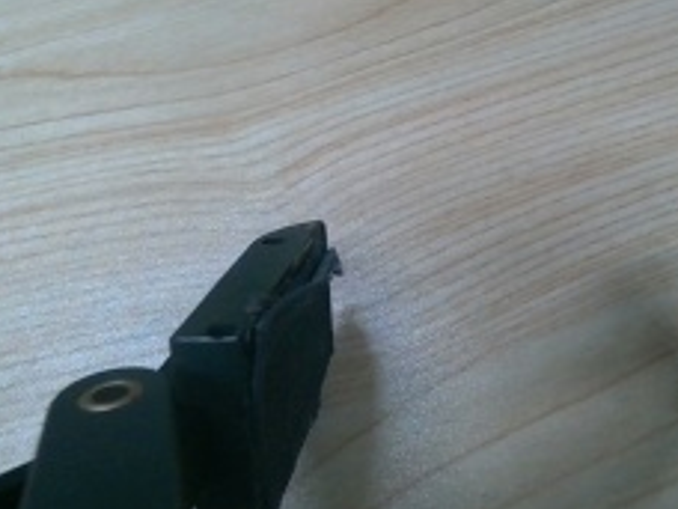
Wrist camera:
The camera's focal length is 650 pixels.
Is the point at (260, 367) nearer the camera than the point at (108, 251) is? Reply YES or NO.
YES
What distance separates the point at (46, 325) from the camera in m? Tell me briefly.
0.120 m or so.
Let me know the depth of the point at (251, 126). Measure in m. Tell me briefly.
Close to 0.136 m.
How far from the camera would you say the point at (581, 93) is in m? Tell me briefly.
0.130 m or so.
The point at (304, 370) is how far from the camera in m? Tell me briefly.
Roughly 0.085 m from the viewpoint.
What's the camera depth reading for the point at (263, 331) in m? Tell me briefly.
Somewhere near 0.073 m.
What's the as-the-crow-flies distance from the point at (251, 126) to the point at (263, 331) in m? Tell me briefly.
It comes to 0.072 m.
